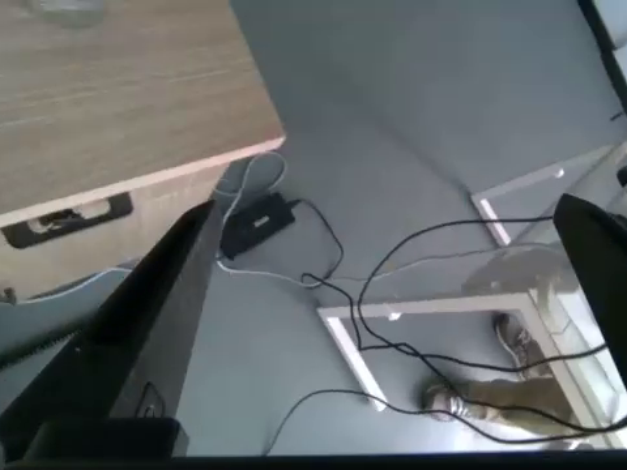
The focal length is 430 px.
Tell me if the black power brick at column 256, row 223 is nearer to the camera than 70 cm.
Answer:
nope
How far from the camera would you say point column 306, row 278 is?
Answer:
126 cm
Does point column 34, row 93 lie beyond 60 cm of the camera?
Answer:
nope
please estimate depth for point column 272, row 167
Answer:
130 cm
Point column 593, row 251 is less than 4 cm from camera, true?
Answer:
nope
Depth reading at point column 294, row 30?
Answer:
145 cm
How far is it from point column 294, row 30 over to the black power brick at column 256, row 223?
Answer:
73 cm
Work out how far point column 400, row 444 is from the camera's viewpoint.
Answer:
126 cm
